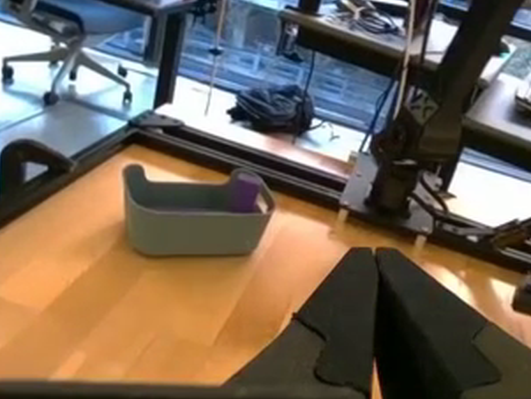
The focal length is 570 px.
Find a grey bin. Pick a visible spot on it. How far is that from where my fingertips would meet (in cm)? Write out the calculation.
Where the fingertips would meet: at (374, 275), depth ≈ 11.0 cm
Grey bin: at (184, 221), depth ≈ 56.6 cm
Ahead = object depth - fingertip depth = 56.6 - 11.0 = 45.6 cm
Right of the fingertips ≈ -14.6 cm
Down from the fingertips ≈ 2.7 cm
Straight-line distance = √(ahead² + right² + down²) = √(45.6² + (-14.6)² + 2.7²) = 48.0 cm
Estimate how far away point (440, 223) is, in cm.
77.2
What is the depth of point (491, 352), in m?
0.065
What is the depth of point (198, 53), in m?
3.429
